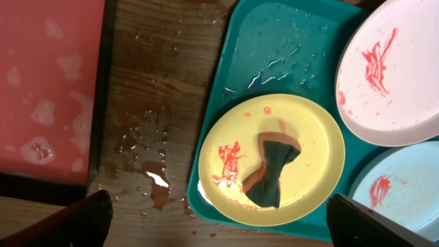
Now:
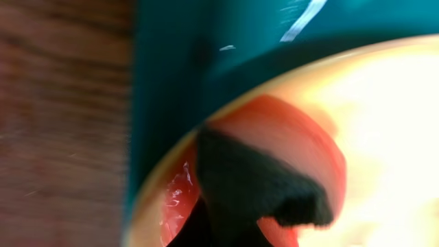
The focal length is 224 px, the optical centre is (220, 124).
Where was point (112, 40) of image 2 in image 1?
[205, 87]
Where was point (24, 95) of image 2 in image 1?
[177, 101]
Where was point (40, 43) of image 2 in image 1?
[186, 87]
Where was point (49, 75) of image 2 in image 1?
[186, 95]
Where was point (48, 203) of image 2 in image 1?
[170, 141]
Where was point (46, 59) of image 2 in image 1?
[186, 91]
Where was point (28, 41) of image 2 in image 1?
[183, 86]
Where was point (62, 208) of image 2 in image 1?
[174, 143]
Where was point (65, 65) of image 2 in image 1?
[191, 93]
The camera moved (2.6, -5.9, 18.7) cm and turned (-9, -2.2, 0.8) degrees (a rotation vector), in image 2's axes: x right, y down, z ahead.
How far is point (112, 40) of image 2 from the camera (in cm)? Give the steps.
Same point in image 1: (205, 87)
Lens distortion: small
Without the rotation = (205, 87) rotated by (9, 2.2, -0.8) degrees = (212, 50)
Shift in x = 212 - 112 = 100 px
Pixels from centre = 212 - 220 = -8 px
Depth = (focal length · move right - pixels from centre · move ahead) / shift = (224 · 2.6 - (-8) · 18.7) / 100 = (582.4 - (-149.6)) / 100 = 732 / 100 = 7.3 cm
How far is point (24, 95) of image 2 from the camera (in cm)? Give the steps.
Same point in image 1: (177, 101)
Lens distortion: small
Without the rotation = (177, 101) rotated by (9, 2.2, -0.8) degrees = (184, 65)
Shift in x = 184 - 24 = 160 px
Pixels from centre = 184 - 220 = -36 px
Depth = (focal length · move right - pixels from centre · move ahead) / shift = (224 · 2.6 - (-36) · 18.7) / 160 = (582.4 - (-673.2)) / 160 = 1255.6 / 160 = 7.8 cm
